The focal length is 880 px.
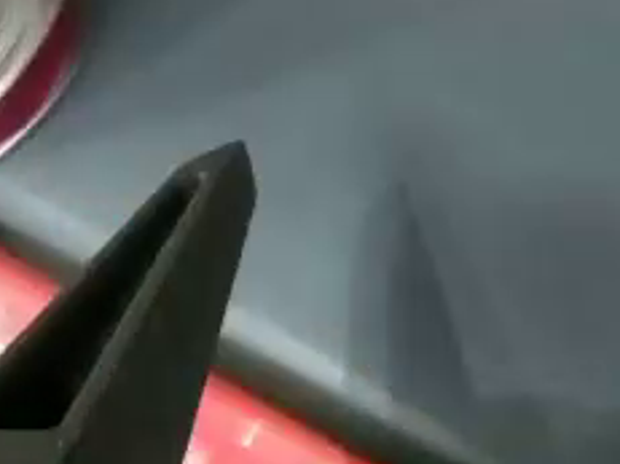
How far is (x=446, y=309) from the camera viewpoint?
0.16 metres

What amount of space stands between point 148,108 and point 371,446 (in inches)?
3.21

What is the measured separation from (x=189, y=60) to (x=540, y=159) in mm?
76

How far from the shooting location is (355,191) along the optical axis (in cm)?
17.2

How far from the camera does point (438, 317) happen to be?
16.0 centimetres

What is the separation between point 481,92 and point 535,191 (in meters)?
0.02

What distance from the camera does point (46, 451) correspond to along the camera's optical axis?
0.08 m

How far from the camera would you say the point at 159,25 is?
0.20m

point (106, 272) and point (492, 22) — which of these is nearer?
point (106, 272)

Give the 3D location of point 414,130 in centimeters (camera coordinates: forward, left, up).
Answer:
(17.3, -2.1, 2.0)

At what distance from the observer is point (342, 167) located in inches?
6.86

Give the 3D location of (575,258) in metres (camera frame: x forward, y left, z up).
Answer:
(0.157, -0.049, -0.005)

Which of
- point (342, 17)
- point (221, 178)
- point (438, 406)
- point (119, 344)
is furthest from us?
point (342, 17)

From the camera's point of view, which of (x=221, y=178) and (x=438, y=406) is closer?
(x=221, y=178)

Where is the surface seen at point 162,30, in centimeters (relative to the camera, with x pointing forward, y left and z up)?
(19.4, 2.9, 4.2)

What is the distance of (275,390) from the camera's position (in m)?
0.17

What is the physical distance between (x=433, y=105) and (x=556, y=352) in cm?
5.5

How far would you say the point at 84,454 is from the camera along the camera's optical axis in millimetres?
82

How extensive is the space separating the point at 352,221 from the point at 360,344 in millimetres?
24

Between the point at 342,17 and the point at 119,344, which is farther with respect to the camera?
the point at 342,17

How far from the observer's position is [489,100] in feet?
0.56

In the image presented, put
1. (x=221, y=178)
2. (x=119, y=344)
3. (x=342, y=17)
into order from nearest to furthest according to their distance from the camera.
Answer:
(x=119, y=344), (x=221, y=178), (x=342, y=17)
